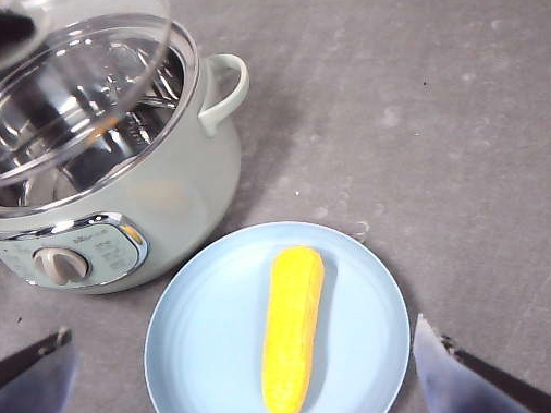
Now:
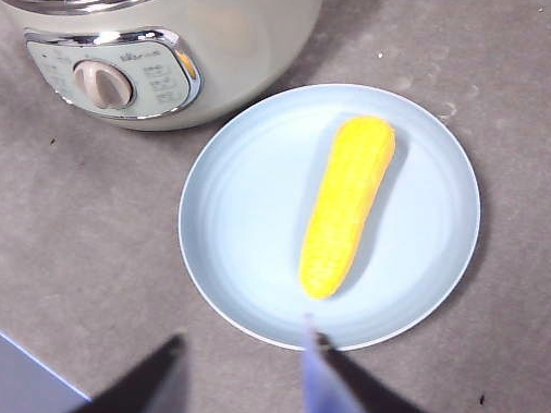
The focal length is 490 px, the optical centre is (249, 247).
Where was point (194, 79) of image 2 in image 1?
[141, 244]
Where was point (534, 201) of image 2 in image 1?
[452, 291]
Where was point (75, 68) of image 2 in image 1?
[34, 255]
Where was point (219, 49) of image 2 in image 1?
[158, 217]
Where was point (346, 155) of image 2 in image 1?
[284, 283]
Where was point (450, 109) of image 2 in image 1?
[364, 226]
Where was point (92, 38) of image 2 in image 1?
[48, 229]
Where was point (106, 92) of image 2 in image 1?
[64, 270]
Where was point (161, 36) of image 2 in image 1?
[107, 218]
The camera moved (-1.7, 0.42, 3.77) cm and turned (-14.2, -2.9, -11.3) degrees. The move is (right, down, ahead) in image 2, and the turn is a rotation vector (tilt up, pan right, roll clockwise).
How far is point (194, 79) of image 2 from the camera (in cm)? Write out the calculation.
In image 1: (141, 244)
Lens distortion: small
With the camera's turn undone = (141, 244) rotated by (14.2, 2.9, 11.3) degrees = (178, 102)
Parallax in y = 102 - 79 = 23 px
Pixels from centre = 102 - 247 = -145 px
Depth = (focal length * move down - pixels from centre * move ahead) / parallax = (490 * 0.42 - (-145) * 3.77) / 23 = (205.8 - (-546.65)) / 23 = 752.45 / 23 = 32.7 cm
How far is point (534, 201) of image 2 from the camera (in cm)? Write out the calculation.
In image 1: (452, 291)
Lens distortion: small
With the camera's turn undone = (452, 291) rotated by (14.2, 2.9, 11.3) degrees = (480, 212)
Parallax in x = 480 - 534 = -54 px
Pixels from centre = 480 - 249 = 231 px
Depth = (focal length * move right - pixels from centre * move ahead) / parallax = (490 * (-1.7) - 231 * 3.77) / (-54) = (-833 - 870.87) / (-54) = -1703.87 / (-54) = 31.6 cm
